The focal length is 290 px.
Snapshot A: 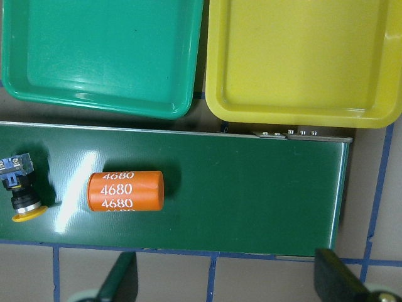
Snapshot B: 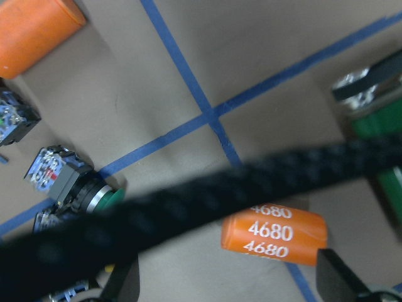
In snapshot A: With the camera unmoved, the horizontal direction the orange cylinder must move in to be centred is right.
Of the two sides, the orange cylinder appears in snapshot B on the right.
